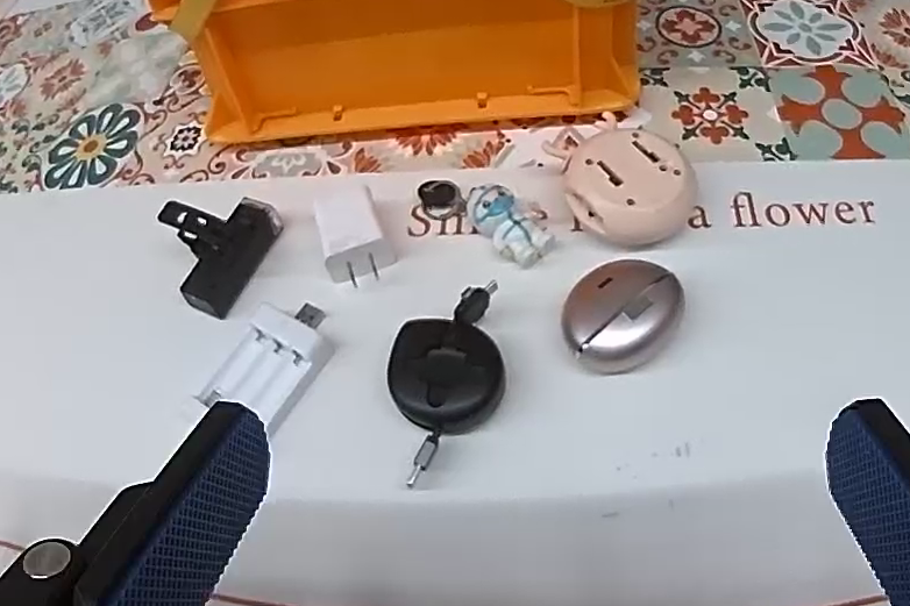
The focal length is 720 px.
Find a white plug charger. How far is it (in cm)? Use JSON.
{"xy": [354, 234], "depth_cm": 37.6}
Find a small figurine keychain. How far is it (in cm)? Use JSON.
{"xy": [511, 222], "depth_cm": 38.1}
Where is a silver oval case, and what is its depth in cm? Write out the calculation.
Position in the image: (621, 315)
Edges: (567, 346), (677, 278)
Size in the image = sqrt((677 - 567)^2 + (346 - 278)^2) = 129 px
Actual size ≈ 6.2 cm
Distance = focal length * actual size / size in the image = 720 * 6.2 / 129 = 34.6 cm
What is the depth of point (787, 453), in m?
0.307
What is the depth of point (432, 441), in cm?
30.7
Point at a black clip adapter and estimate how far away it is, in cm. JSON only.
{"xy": [220, 254], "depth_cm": 36.7}
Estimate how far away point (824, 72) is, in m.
0.480
